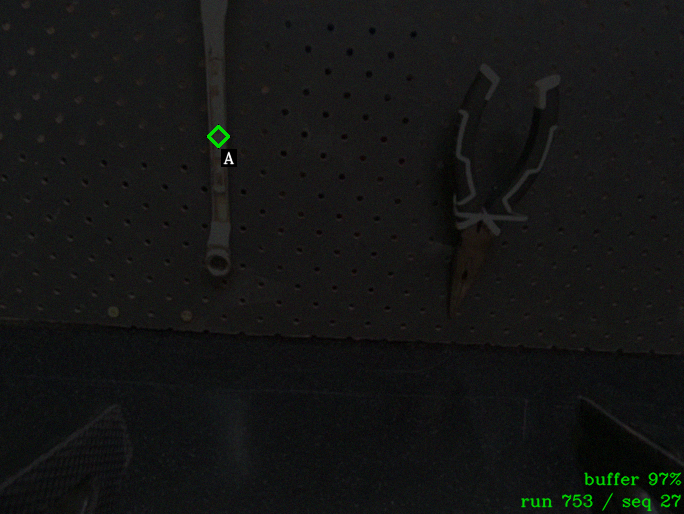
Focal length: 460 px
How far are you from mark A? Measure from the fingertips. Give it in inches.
9.2
